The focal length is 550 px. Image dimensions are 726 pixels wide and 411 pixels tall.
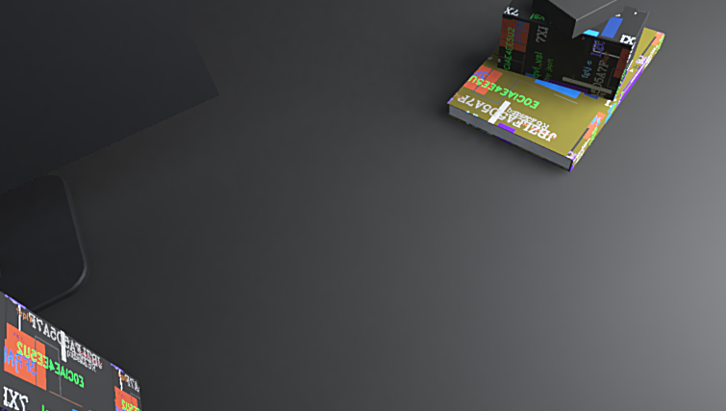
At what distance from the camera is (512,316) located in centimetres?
47.2

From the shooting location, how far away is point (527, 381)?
44.0cm

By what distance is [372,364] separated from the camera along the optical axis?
18.23 inches

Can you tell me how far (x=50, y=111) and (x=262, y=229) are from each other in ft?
0.706

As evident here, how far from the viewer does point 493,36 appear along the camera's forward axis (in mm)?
675

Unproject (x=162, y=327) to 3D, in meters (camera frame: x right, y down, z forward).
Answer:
(-0.186, 0.113, 0.507)

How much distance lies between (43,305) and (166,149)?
210 millimetres

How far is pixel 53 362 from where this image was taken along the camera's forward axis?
35.8cm

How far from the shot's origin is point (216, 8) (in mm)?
779

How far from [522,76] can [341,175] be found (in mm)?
226

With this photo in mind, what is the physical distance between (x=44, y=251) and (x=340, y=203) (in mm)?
308

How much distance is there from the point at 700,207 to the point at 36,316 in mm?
552

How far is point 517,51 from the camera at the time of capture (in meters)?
0.584

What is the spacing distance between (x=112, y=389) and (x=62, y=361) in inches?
2.69

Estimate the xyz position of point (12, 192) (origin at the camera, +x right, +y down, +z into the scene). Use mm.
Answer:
(-392, -14, 613)

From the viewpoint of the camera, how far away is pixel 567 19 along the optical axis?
51.6 cm

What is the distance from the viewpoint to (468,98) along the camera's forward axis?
59.6cm

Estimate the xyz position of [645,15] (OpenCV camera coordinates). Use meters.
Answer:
(0.270, -0.181, 0.530)
